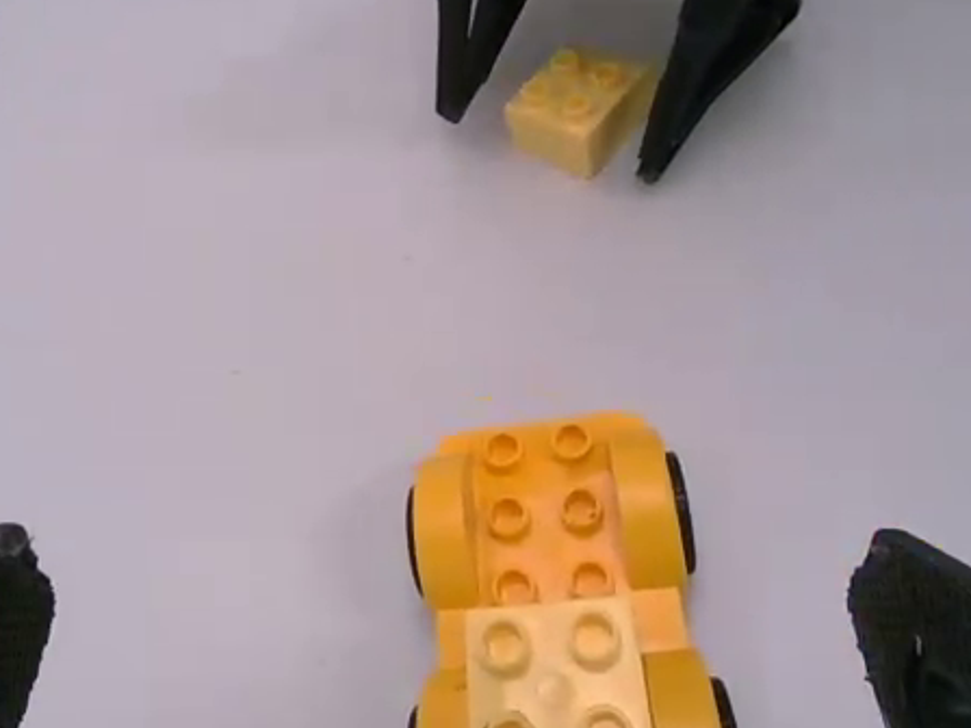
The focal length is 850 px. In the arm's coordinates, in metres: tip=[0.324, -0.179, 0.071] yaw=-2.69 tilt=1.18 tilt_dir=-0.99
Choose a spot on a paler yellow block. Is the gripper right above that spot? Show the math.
Paler yellow block: pixel (558, 692)
Where the gripper would land: (561, 719)
Offset right in the image ≈ 0.000 m
Offset up in the image ≈ 0.004 m
Image right, in the arm's axes = (cos(yaw), sin(yaw)) = (cos(-2.69), sin(-2.69)) = (-0.900, -0.436)
Image up, in the arm's axes = (-sin(yaw), cos(yaw)) = (0.436, -0.900)
Move = offset right * image right + offset up * image up = 0.000 * (-0.900, -0.436) + 0.004 * (0.436, -0.900) = (0.002, -0.004) m
New position = tip + move = (0.324, -0.179) + (0.002, -0.004) = (0.326, -0.183) m
Length of the move = sqrt(0.002^2 + (-0.004)^2) = 0.004 m
Lined up (within 0.02 m)? 0.004 < 0.02, so yes
